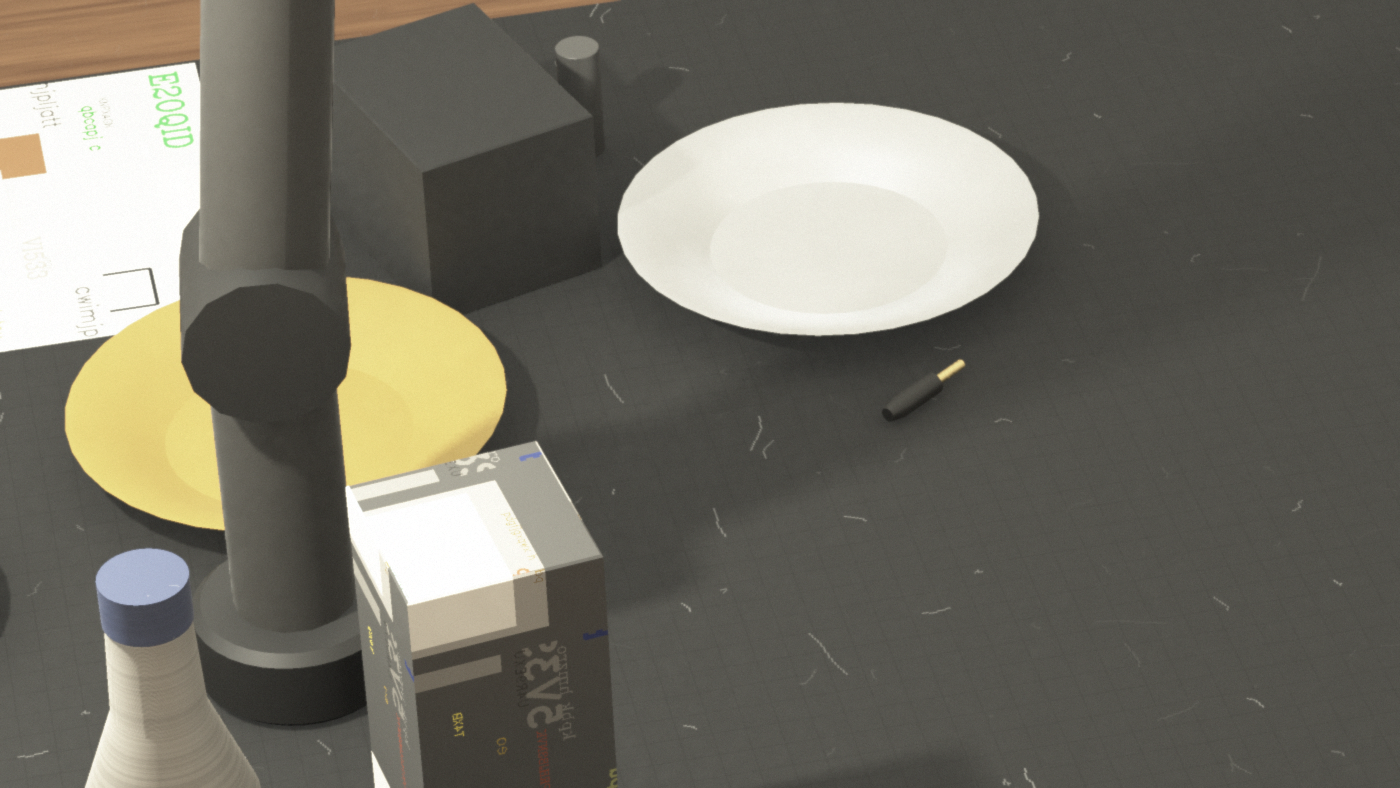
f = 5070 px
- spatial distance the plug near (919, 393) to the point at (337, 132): 0.29 m
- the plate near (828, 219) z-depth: 2.20 m
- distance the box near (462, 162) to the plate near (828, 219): 0.18 m
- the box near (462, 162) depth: 2.11 m
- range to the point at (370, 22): 3.56 m
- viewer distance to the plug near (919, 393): 2.08 m
